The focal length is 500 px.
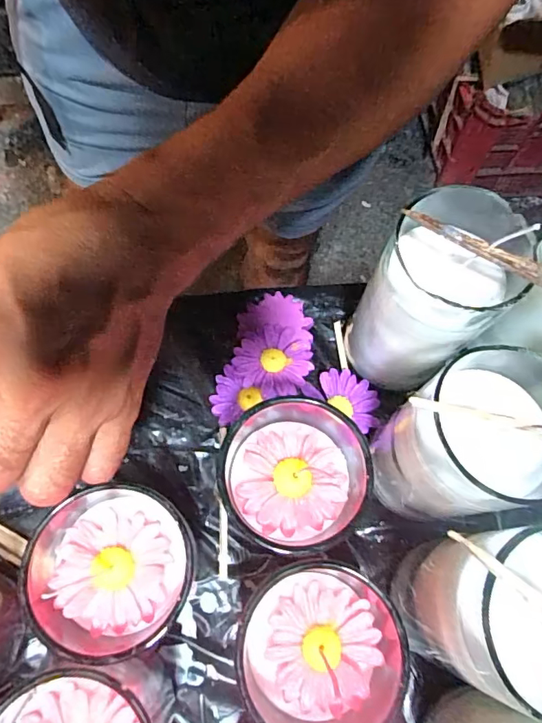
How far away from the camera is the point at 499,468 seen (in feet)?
0.801

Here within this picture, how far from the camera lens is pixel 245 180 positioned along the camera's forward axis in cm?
23.5

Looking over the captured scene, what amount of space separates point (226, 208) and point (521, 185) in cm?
122.6

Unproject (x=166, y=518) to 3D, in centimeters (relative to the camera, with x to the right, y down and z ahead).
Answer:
(-5.1, 7.6, 24.1)

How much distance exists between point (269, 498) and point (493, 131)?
1152 mm

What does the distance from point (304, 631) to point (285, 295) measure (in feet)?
0.689

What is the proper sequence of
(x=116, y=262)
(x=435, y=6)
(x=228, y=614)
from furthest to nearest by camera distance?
(x=228, y=614), (x=435, y=6), (x=116, y=262)

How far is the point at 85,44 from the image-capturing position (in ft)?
1.436

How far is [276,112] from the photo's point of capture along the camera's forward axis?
23.3cm

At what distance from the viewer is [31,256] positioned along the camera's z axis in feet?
0.632

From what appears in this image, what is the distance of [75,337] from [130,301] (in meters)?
0.030

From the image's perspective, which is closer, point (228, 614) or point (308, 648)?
point (308, 648)

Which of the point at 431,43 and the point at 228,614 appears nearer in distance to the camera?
the point at 431,43

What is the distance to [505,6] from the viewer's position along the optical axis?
253mm

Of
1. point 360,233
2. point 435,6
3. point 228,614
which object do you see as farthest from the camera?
point 360,233

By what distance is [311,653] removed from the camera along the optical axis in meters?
0.224

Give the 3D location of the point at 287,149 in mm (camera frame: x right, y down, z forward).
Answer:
(8, -101, 238)

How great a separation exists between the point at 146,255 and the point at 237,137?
2.70 inches

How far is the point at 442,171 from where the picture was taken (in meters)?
1.247

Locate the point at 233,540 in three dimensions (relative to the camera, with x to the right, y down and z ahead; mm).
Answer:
(-23, 110, 307)

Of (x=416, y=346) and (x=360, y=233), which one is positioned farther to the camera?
(x=360, y=233)

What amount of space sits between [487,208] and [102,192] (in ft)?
0.587

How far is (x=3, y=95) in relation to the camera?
44.56 inches
